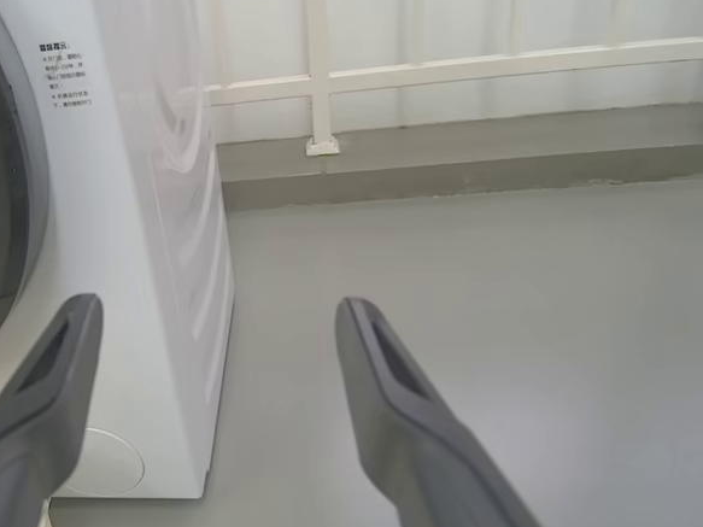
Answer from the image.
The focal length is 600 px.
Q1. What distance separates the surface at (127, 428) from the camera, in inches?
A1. Approximately 21.3in.

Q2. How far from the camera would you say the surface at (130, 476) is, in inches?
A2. About 22.6in.

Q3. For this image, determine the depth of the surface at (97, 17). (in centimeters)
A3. Approximately 35.3cm.

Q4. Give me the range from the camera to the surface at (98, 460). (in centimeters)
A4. Approximately 55.8cm.

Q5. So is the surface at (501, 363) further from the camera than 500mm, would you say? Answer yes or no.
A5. Yes

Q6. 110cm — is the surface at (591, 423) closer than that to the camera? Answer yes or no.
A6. Yes

